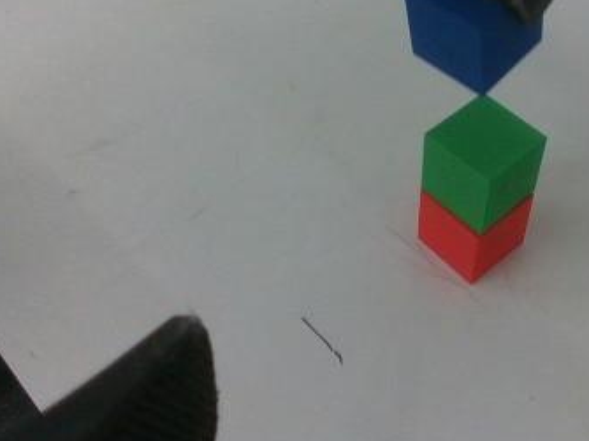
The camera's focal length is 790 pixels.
pointing line of jaws within 4 cm of the blue cube
(Y/N) Y
By how much should the gripper move forward to bring its tips level with the blue cube in cm? 27.8 cm
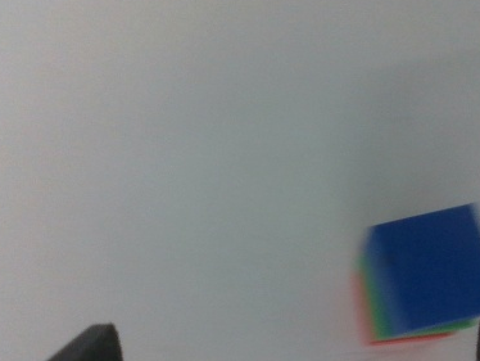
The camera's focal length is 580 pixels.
By how much should the gripper move forward to bring its tips level with the blue cube near (438, 266) in cm? 14.3 cm
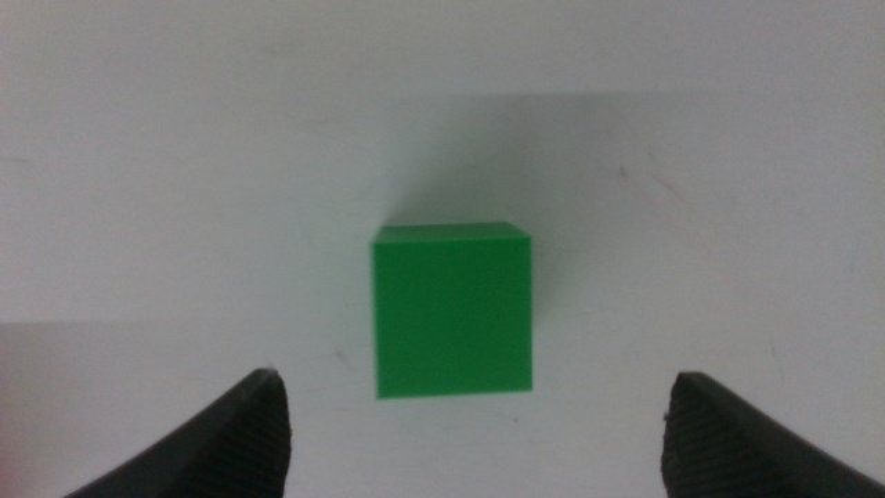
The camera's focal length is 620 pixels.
By how much should the gripper move forward to bring its tips level with the green cube in cm? 8.0 cm
